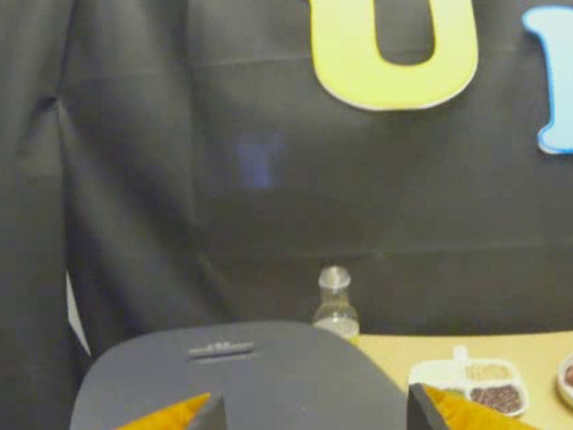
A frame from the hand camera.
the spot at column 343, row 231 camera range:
727 mm
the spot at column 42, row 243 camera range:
760 mm
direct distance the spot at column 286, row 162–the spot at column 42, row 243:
519 mm
